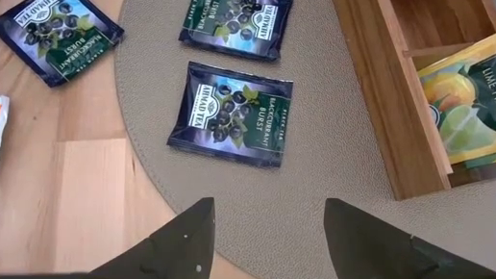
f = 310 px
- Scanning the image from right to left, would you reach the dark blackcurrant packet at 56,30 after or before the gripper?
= after
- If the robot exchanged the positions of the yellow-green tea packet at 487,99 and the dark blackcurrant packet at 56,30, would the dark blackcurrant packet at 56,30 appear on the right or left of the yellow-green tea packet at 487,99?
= right
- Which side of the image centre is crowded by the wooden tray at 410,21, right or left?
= right
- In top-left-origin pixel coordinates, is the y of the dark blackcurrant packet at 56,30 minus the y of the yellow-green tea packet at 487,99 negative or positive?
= negative
